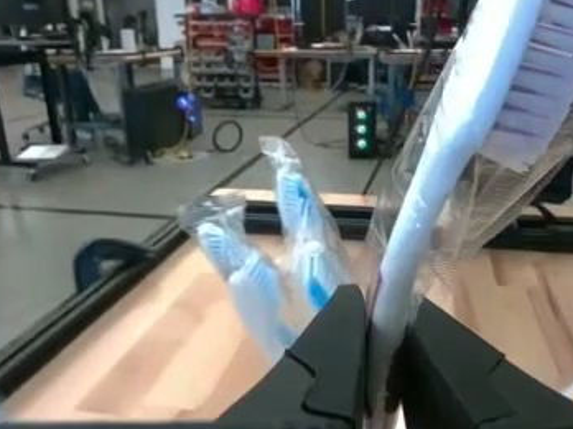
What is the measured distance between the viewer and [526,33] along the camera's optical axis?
7.3 centimetres

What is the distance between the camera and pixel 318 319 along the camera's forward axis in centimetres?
9.0

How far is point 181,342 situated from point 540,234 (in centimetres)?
42.6

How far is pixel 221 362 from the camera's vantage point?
1.447ft

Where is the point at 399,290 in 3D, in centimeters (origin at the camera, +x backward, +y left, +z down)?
(-8.5, -1.8, 1.2)

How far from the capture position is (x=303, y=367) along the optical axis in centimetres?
7.2

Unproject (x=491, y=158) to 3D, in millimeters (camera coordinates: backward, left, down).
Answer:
(-82, -32, -9)

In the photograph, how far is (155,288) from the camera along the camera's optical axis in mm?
576

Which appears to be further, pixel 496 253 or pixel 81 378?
pixel 496 253

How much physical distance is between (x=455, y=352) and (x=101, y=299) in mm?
501

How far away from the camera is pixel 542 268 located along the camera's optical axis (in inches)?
22.53

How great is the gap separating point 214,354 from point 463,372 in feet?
1.334

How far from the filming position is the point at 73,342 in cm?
48.2

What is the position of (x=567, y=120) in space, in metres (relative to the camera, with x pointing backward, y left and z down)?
(-0.079, -0.044, -0.015)

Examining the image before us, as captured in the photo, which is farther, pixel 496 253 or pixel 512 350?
pixel 496 253

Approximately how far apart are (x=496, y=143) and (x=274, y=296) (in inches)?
5.27

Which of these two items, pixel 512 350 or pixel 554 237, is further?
pixel 554 237

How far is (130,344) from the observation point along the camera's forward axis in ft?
1.568

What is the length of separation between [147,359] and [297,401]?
0.421 meters

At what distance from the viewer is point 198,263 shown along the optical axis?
0.631 meters

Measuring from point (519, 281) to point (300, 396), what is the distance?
1.799 ft
